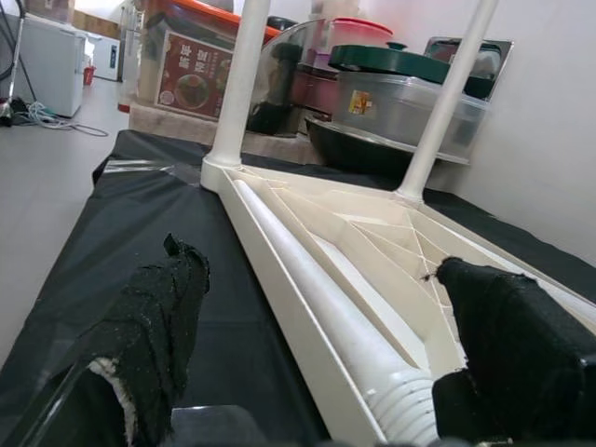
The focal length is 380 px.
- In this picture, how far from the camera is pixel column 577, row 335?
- 6 centimetres
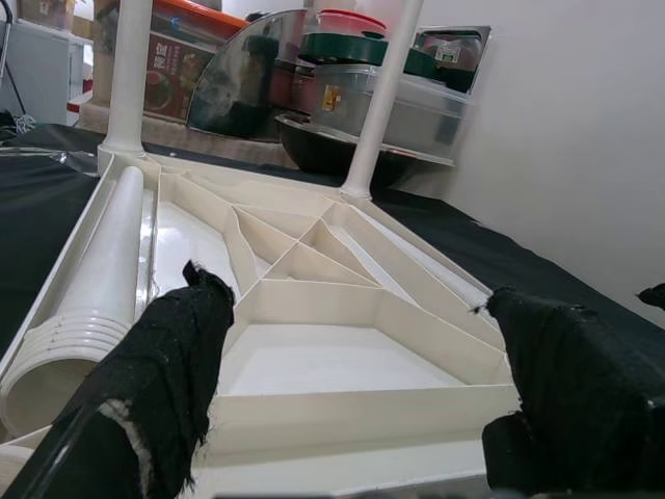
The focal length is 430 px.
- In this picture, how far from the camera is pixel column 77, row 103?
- 98 centimetres
